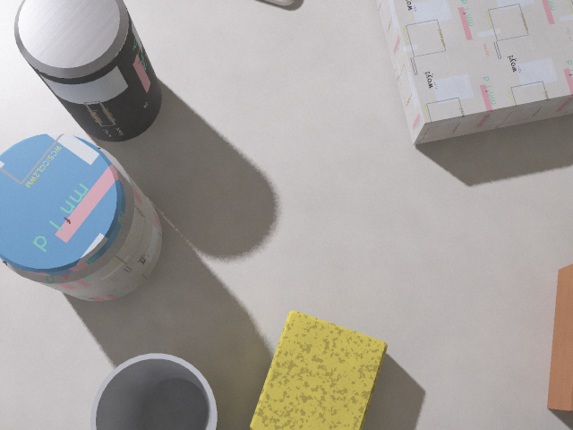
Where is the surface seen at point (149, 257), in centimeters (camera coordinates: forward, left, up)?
(47.2, 9.0, -2.8)

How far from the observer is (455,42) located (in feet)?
1.610

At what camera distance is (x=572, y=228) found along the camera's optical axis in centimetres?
50.9

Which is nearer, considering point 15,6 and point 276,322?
point 276,322

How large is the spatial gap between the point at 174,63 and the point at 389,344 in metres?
0.258

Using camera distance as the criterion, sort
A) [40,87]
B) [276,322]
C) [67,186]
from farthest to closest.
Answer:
[40,87]
[276,322]
[67,186]

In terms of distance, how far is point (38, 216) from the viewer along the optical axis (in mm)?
390

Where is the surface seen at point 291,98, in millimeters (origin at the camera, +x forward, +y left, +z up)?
(531, -4, 86)

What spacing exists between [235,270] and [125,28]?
0.180 metres

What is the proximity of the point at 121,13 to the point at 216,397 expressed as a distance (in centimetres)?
25.2

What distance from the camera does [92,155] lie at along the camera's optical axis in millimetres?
397

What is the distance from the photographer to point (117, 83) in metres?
0.437

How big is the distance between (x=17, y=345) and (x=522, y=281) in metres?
0.350

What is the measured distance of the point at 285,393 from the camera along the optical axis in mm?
447

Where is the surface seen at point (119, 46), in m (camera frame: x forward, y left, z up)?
(0.412, 0.095, 0.096)

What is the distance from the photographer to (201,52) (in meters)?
0.539

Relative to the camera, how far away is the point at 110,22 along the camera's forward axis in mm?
411

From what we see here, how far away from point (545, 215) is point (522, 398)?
5.05 inches

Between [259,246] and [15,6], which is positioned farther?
[15,6]

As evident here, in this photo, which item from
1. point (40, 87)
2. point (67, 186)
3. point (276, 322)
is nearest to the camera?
point (67, 186)

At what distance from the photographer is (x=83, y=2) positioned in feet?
1.360

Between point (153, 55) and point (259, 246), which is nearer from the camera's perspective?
point (259, 246)

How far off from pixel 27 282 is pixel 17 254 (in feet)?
0.408
